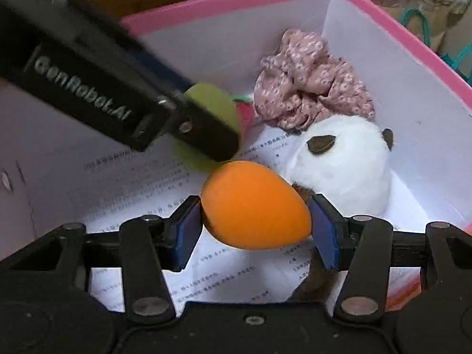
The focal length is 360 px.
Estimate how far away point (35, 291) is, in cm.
5.3
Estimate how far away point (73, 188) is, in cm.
24.2
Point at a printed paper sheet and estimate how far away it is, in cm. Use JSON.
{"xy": [145, 180], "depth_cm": 25.6}
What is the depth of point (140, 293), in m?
0.06
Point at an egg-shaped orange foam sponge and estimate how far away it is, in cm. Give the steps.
Pixel: (255, 205)
Endpoints: (250, 161), (259, 250)
Apparent size = √((259 - 250)² + (250 - 161)²) = 89 px
Actual size ≈ 3.6 cm
Distance from the camera = focal length × actual size / apparent size = 360 × 3.6 / 89 = 14.6 cm
